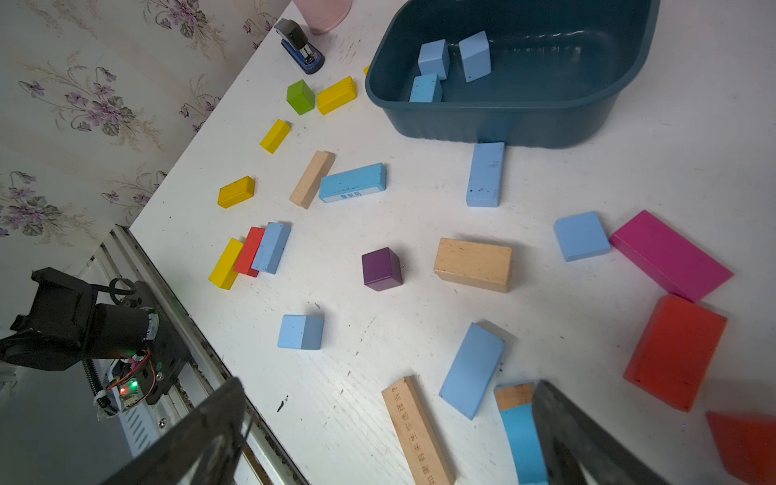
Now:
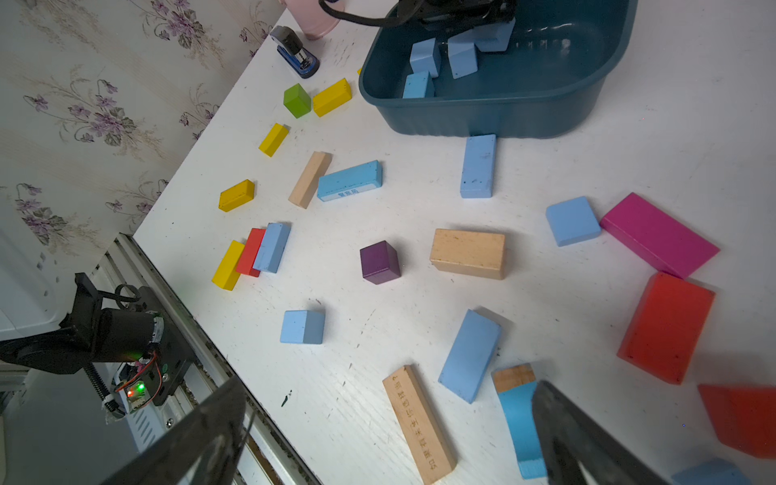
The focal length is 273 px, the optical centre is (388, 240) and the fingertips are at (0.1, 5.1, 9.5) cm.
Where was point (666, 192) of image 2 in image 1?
[678, 211]
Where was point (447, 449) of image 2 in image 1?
[446, 465]
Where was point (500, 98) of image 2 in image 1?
[510, 107]
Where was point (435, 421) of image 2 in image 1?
[434, 435]
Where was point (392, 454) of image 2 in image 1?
[389, 466]
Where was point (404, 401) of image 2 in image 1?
[403, 413]
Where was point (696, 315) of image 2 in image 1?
[706, 341]
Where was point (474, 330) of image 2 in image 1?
[477, 344]
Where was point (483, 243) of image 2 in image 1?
[489, 256]
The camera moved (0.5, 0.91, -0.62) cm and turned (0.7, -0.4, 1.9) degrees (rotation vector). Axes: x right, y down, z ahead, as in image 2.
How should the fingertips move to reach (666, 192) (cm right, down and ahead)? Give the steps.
Same point in image 1: (678, 211)
Lens distortion: small
Corrected for the turn = (678, 211) rotated by (-0.7, 0.4, -1.9) degrees = (681, 204)
Shift in x = 681 − 666 = 15 px
Pixels from centre = 681 − 388 = 293 px
Depth = (focal length × move right − pixels from centre × move ahead) ÷ shift = (273 × 0.5 − 293 × (-0.62)) ÷ 15 = (136.5 − (-181.66)) ÷ 15 = 318.16 ÷ 15 = 21.2 cm
Right of the camera ≈ 21.6 cm
Down from the camera ≈ -3.5 cm
From the fingertips = (right, down, depth) − fingertips = (21.6, -3.5, 21.2) − (0.1, 5.1, 9.5) = (21.5, -8.6, 11.7) cm
Between the fingers? no
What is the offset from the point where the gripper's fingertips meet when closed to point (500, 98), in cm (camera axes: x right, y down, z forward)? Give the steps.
Same point in image 1: (510, 107)
Lens distortion: small
Corrected for the turn = (510, 107) rotated by (-0.7, 0.4, -1.9) degrees = (507, 107)
Shift in y = 107 − 98 = 9 px, too small to triangulate
Depth ≈ 22.4 cm
Right of the camera ≈ 9.2 cm
Down from the camera ≈ -10.9 cm
From the fingertips = (right, down, depth) − fingertips = (9.2, -10.9, 22.4) − (0.1, 5.1, 9.5) = (9.1, -16.0, 12.9) cm
Between the fingers? no
